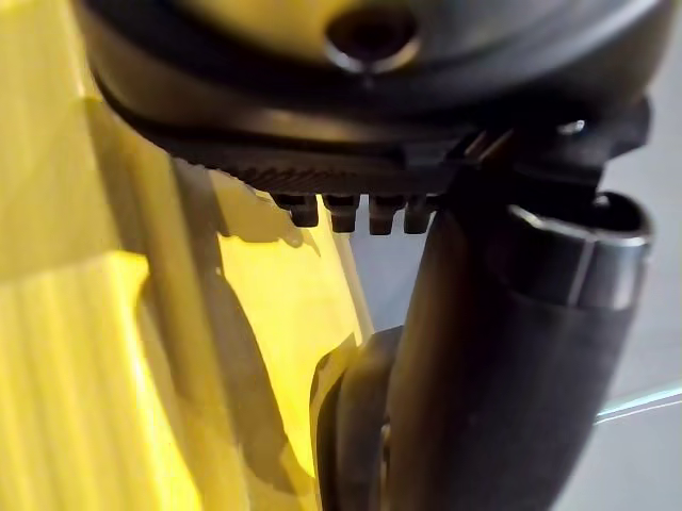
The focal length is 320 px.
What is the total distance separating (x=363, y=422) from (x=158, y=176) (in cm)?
9.4

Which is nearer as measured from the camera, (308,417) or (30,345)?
(30,345)

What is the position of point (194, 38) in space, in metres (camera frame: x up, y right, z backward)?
(0.029, -0.020, -0.040)

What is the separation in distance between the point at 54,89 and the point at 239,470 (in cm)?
10.1

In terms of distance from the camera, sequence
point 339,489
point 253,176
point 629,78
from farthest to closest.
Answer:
point 339,489
point 253,176
point 629,78

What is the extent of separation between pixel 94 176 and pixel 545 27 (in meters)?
0.087

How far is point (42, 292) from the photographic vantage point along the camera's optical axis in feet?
0.221

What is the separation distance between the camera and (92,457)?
0.209 ft

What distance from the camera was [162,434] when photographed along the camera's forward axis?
2.60 inches

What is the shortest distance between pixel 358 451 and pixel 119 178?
10.2 cm

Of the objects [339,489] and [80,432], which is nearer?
[80,432]

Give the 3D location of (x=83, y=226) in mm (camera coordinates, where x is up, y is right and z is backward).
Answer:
(10, -59, -69)

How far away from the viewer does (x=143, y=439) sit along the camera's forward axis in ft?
0.208

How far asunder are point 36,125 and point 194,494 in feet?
0.293

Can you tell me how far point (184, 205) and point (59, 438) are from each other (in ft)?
0.192

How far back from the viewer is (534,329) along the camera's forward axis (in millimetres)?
43

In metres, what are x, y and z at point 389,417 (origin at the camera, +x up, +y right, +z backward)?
(-0.033, 0.008, -0.074)

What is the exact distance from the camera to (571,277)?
41 millimetres

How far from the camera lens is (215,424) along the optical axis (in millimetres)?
80

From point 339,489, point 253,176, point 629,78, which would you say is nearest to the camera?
point 629,78

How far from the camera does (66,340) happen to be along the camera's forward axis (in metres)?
0.067

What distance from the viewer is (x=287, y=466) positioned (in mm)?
100
